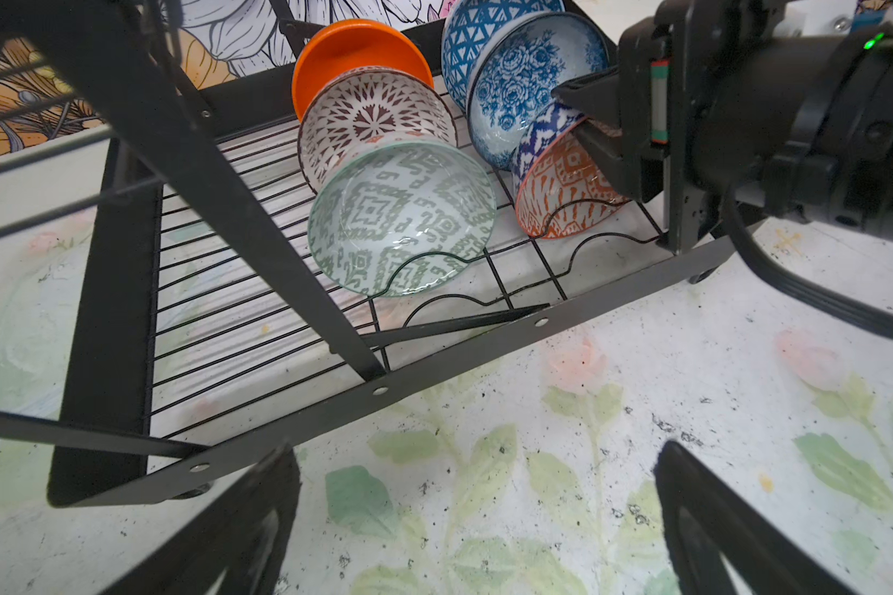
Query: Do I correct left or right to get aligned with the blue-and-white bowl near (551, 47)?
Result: right
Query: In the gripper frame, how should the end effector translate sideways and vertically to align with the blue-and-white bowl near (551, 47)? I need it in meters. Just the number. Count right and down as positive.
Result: [0.063, -0.098]
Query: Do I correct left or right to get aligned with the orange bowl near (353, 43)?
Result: left
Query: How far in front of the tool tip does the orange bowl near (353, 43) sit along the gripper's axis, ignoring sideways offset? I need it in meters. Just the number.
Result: 0.279
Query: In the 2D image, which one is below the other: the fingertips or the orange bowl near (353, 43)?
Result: the fingertips
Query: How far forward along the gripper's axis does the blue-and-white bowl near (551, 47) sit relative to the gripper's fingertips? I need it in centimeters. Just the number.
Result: 27.0
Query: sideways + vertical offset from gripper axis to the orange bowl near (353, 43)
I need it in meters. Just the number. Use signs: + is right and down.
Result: [-0.098, -0.101]
